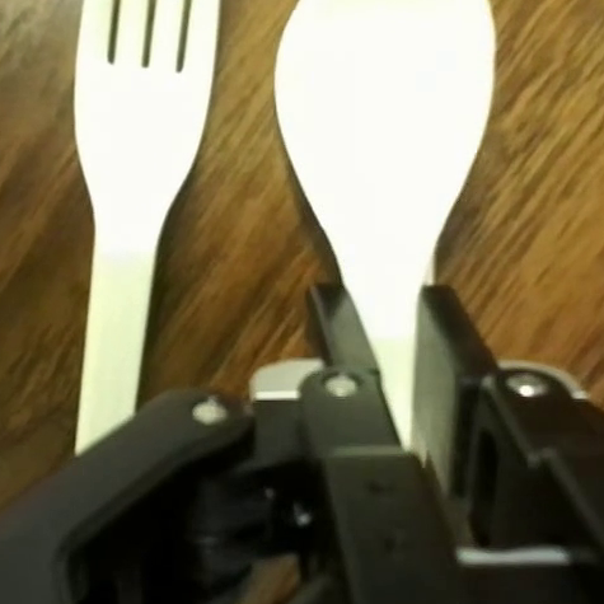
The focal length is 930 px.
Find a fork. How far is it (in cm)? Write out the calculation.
Pixel: (141, 88)
Opposite edges: (78, 158), (187, 172)
Span in the image = sqrt((187 - 78)**2 + (172 - 158)**2) = 110 px
Actual span ~ 2.0 cm
Depth = focal length * actual span / span in the image = 930 * 2.0 / 110 = 16.9 cm
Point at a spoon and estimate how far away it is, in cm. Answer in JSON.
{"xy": [384, 62], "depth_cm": 17.2}
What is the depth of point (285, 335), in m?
0.184
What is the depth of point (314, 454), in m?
0.110
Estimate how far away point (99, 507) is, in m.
0.099
